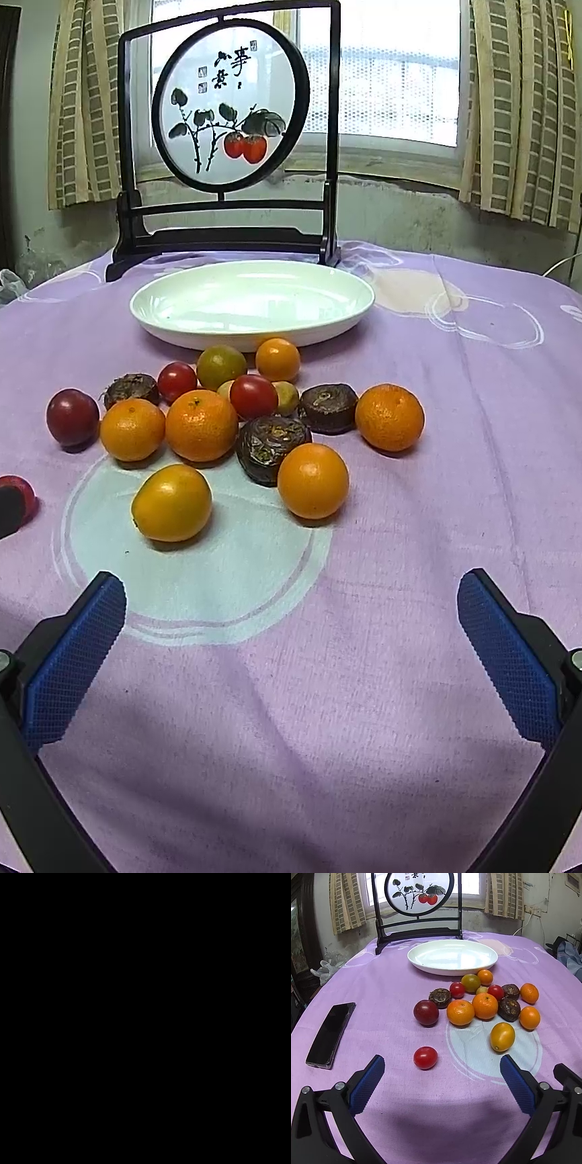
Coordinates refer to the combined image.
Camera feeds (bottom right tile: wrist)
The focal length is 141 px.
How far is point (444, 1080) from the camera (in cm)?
16.1
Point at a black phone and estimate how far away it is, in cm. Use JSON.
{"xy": [331, 1035], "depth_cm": 20.3}
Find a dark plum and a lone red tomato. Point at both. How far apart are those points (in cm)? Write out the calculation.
Dark plum: at (426, 1012), depth ≈ 20.5 cm
Lone red tomato: at (425, 1057), depth ≈ 16.2 cm
Gap in the image plane ≈ 5.5 cm
Depth gap = 20.5 - 16.2 = 4.3 cm
Total distance = sqrt(gap in the image plane^2 + depth gap^2) = sqrt(5.5^2 + 4.3^2) = 7.0 cm
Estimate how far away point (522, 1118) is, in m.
0.114
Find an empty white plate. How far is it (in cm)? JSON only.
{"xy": [453, 957], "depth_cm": 40.1}
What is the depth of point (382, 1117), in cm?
12.6
